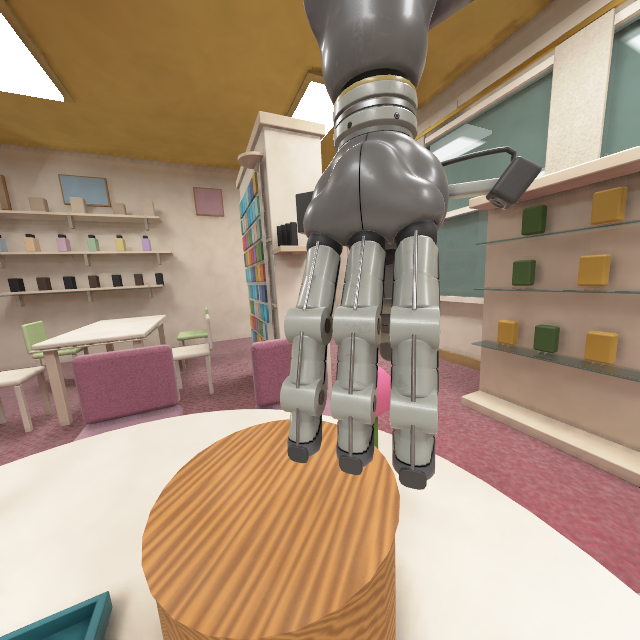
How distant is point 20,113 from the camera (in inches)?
121.94

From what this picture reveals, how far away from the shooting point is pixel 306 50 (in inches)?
96.27

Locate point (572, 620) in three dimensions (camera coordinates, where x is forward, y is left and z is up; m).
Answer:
(0.304, -0.296, -0.353)

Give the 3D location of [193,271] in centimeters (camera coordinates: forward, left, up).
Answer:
(489.0, 238.6, 91.5)

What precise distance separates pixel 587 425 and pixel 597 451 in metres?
0.23

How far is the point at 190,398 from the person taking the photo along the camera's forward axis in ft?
8.80

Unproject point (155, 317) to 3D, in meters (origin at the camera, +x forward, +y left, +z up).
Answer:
(3.472, 2.203, 0.033)

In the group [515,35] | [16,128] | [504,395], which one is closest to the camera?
[504,395]

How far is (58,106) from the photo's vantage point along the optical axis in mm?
3014

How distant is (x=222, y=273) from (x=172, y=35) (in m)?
3.32

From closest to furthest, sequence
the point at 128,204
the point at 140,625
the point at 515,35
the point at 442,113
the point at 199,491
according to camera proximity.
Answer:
the point at 199,491, the point at 140,625, the point at 515,35, the point at 442,113, the point at 128,204

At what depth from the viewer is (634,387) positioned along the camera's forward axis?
1478 mm

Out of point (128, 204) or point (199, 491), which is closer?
point (199, 491)

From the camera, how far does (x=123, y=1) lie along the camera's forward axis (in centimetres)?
194.4

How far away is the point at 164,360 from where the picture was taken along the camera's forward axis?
1.37 metres

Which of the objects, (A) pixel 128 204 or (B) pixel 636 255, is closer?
(B) pixel 636 255

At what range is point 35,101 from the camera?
2.92 meters

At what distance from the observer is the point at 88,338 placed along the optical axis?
2.23 m

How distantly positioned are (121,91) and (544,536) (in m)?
4.50

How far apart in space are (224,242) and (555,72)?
15.737 feet

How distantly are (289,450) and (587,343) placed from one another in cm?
216.4

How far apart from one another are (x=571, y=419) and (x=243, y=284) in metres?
5.01

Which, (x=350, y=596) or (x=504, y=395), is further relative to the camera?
(x=504, y=395)
